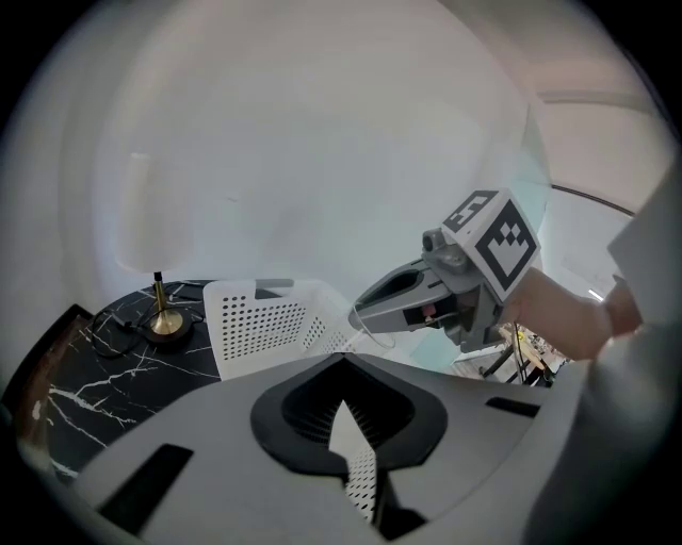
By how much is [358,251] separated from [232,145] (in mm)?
583

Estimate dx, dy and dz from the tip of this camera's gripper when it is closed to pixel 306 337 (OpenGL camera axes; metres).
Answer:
(-0.103, -0.123, -0.308)

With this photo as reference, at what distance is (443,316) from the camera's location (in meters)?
0.128

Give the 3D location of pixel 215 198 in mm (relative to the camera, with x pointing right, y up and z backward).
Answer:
(-411, 248, -420)

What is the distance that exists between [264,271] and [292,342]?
0.987ft

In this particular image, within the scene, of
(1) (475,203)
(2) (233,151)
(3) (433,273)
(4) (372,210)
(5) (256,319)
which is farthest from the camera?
(4) (372,210)

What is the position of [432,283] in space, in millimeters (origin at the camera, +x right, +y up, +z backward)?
(81, -9, -131)

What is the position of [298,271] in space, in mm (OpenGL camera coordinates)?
(-166, 8, -619)

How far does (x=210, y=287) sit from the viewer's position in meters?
0.202

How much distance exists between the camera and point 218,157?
36.6 centimetres

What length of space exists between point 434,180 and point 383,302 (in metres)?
0.683

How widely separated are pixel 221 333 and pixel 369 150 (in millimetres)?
661

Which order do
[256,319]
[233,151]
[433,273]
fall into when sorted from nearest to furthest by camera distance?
[433,273] → [256,319] → [233,151]

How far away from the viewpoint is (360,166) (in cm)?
48.9

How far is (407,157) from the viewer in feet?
1.635

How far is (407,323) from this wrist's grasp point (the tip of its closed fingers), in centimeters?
5.7

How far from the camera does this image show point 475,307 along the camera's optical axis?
107 millimetres

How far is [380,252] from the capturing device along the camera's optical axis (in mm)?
666

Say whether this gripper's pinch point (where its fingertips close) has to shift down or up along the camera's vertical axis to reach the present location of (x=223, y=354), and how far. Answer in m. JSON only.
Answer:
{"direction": "down", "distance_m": 0.115}

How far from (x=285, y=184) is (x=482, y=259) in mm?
544

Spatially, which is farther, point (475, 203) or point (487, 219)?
point (475, 203)

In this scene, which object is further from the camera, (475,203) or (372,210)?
(372,210)

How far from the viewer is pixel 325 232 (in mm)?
572

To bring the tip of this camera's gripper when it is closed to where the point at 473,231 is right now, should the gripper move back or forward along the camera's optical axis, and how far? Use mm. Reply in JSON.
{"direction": "back", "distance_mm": 21}

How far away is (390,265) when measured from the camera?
70.7 cm

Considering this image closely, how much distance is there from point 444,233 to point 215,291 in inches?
12.19
